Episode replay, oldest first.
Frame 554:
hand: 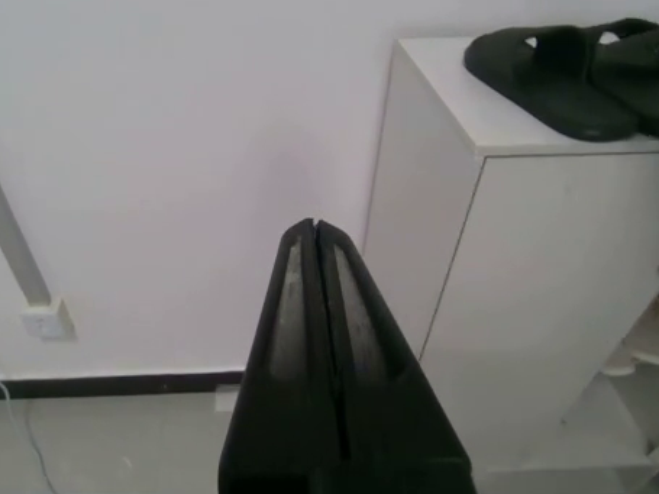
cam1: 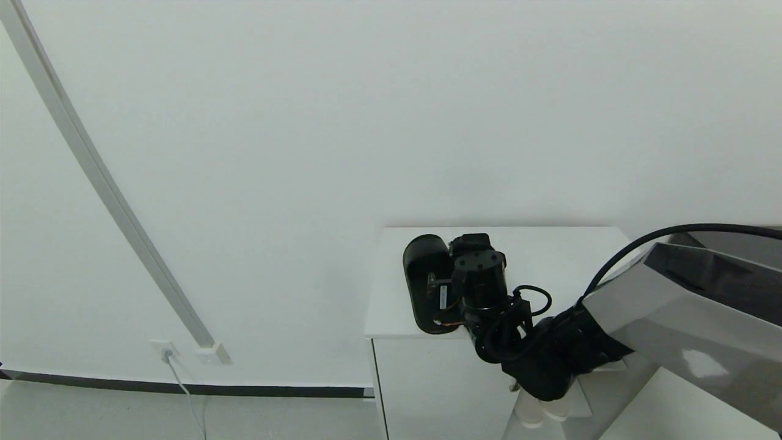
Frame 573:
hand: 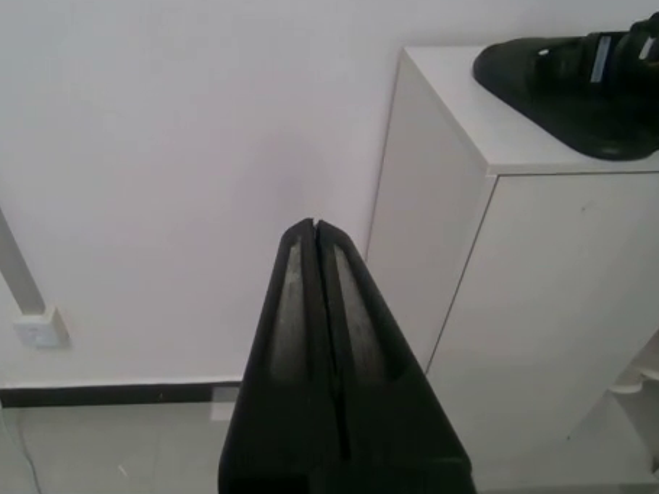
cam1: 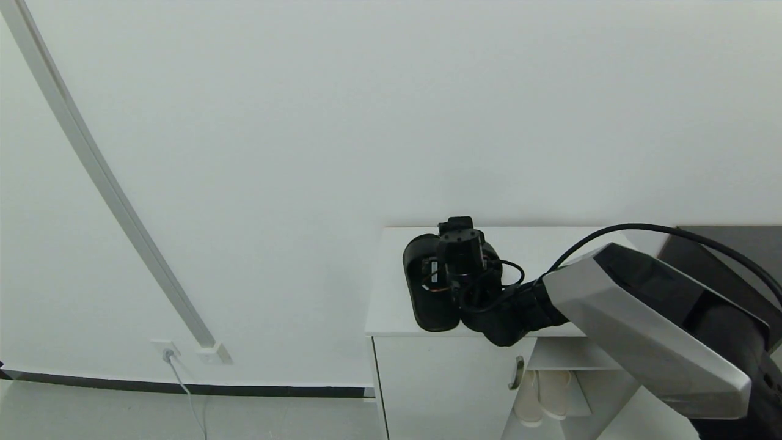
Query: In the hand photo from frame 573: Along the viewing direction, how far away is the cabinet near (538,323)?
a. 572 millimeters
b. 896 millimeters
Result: a
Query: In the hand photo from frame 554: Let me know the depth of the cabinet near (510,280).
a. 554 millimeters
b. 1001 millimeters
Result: a
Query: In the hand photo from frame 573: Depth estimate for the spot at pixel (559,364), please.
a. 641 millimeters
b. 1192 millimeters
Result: a
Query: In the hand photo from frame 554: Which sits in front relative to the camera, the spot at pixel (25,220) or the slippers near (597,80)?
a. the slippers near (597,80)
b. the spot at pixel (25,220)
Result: a
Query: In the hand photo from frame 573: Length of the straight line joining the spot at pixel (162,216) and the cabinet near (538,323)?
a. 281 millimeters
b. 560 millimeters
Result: b
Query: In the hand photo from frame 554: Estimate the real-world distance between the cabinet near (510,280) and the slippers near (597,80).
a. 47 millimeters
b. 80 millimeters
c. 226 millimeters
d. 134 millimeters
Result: c
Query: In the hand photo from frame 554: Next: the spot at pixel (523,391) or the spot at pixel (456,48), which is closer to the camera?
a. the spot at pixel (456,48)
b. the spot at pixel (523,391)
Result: a
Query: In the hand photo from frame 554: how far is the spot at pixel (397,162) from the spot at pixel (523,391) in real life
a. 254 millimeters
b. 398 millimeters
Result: b
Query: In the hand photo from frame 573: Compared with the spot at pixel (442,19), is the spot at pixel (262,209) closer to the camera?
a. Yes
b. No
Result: b
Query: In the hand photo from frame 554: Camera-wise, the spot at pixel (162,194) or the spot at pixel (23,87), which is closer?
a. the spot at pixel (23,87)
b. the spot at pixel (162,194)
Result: a
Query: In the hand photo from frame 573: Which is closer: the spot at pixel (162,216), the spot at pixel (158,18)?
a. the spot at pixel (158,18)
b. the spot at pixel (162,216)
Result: a
